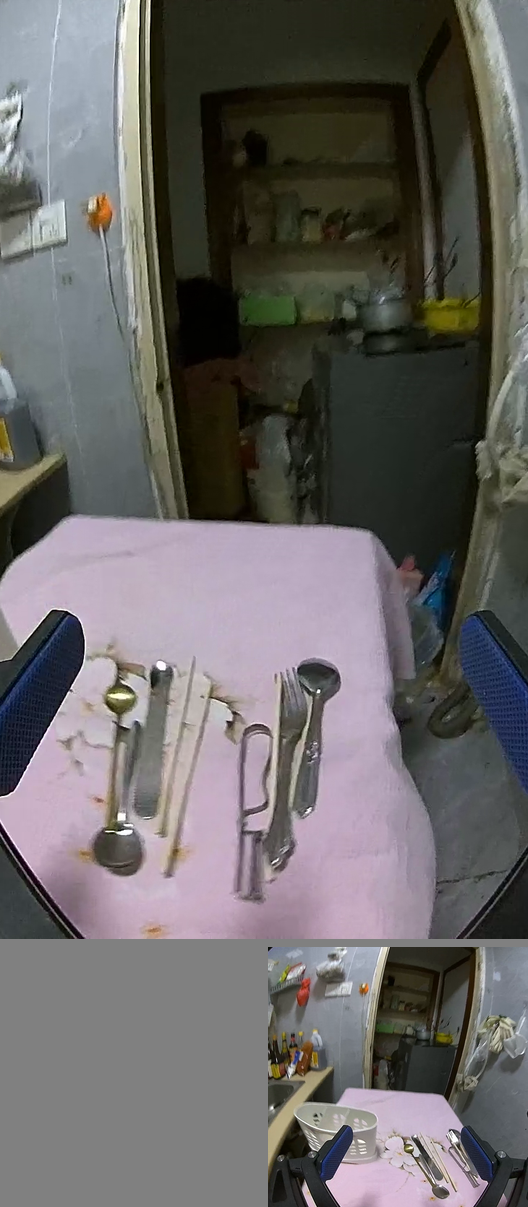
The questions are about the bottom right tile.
In terms of depth, which comes first from the camera: the gold spoon at (409, 1148) or the pink-clothed table at (409, 1106)?
the gold spoon
Please compute the straight-line distance between the surface at (393, 1180) and the gold spoon at (409, 1148).
about 10.6 cm
What's the distance from my viewpoint to the silver spoon at (440, 1191)?
about 19.5 cm
Between the pink-clothed table at (409, 1106) and the knife at (426, 1156), how far is it?
about 22.6 cm
Give me the depth of the knife at (426, 1156).
about 29.6 cm
